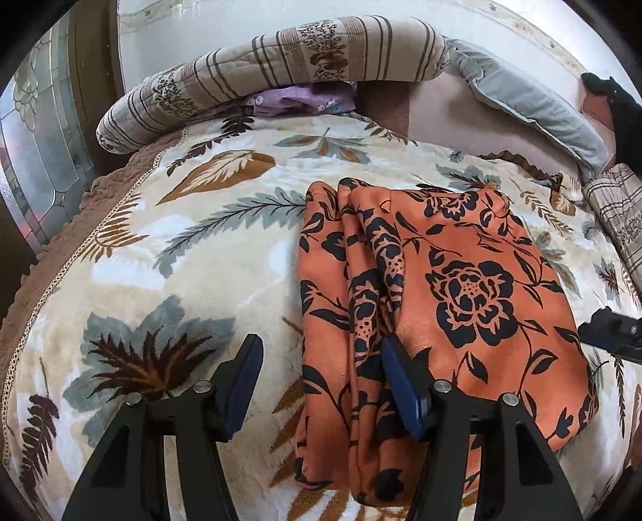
Input: How far off is pixel [339, 451] from pixel [117, 239] in centimeters?
Output: About 31.4 cm.
Input: Out of pixel [421, 440] and pixel [352, 366], which is closer in?
Output: Pixel [421, 440].
Input: Point to the striped beige quilt roll, then give the depth in centimeters.
Output: [273, 68], 29.4 cm
Input: Point to a folded orange garment, then give the depth in centimeters.
Output: [462, 281], 14.4 cm
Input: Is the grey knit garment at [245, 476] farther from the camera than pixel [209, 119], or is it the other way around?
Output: I can't tell, because I don't see any grey knit garment.
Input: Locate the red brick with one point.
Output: I can't find the red brick in this picture.
